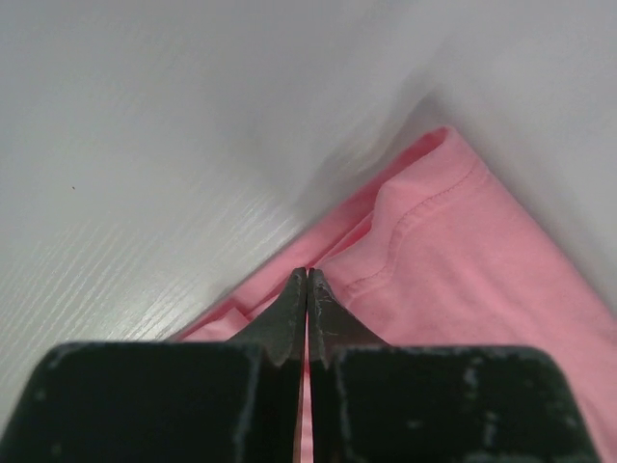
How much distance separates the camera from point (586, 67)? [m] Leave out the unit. 0.140
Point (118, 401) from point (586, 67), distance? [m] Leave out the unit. 0.182
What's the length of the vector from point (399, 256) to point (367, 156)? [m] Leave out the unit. 0.048
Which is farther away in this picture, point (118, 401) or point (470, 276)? point (470, 276)
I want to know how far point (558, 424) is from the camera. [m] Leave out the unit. 0.029
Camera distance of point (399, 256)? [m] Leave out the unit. 0.173
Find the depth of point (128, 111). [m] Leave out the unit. 0.161
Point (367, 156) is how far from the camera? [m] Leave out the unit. 0.162
